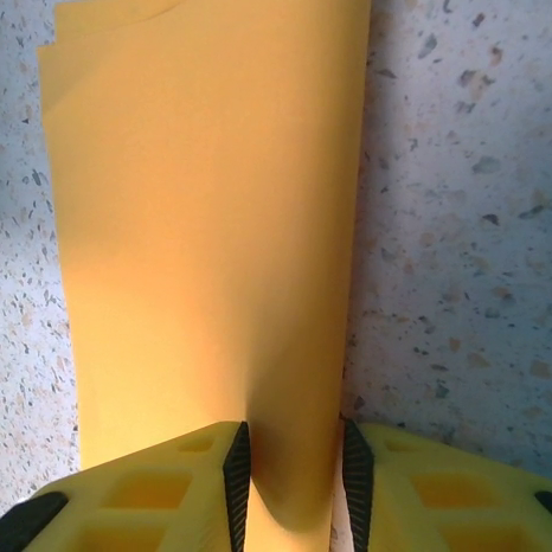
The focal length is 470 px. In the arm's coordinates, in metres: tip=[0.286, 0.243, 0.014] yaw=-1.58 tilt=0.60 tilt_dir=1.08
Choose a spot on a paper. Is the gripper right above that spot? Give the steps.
Paper: pixel (203, 104)
Spot straight below the gripper: (297, 444)
Offset right in the image ≈ -0.024 m
Offset up in the image ≈ 0.068 m
Image right, in the arm's axes = (cos(yaw), sin(yaw)) = (cos(-1.58), sin(-1.58)) = (-0.009, -1.000)
Image up, in the arm's axes = (-sin(yaw), cos(yaw)) = (1.000, -0.009)
Move = offset right · image right + offset up · image up = -0.024 · (-0.009, -1.000) + 0.068 · (1.000, -0.009) = (0.068, 0.023) m
Target = tip + move = (0.286, 0.243) + (0.068, 0.023) = (0.354, 0.266) m
Length of the move = √(0.068² + 0.023²) = 0.072 m
Lined up (within 0.02 m)? 0.072 ≥ 0.02, so no
